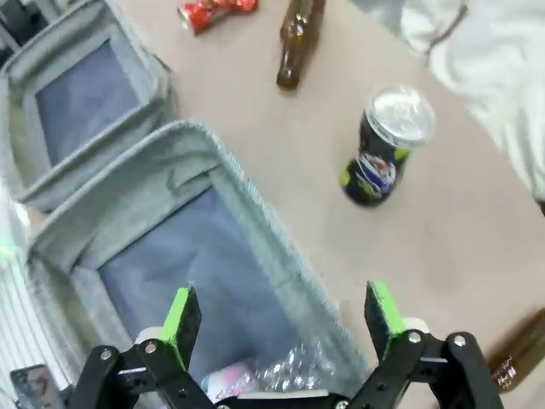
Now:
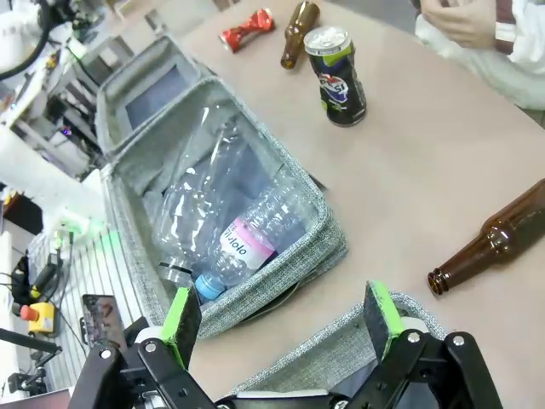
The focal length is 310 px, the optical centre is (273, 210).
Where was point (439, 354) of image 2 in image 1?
on the gripper
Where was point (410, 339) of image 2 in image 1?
on the gripper
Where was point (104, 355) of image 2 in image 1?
on the gripper
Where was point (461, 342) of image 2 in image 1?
on the gripper
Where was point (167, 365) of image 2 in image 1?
on the gripper
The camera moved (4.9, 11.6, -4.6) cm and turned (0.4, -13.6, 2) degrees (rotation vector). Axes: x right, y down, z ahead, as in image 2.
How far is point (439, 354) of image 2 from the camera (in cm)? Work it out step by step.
In image 1: it moves with the camera, so can't triangulate
Estimated depth ~ 8.7 cm
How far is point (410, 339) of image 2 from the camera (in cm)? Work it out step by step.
In image 1: it moves with the camera, so can't triangulate
Estimated depth ~ 9.1 cm
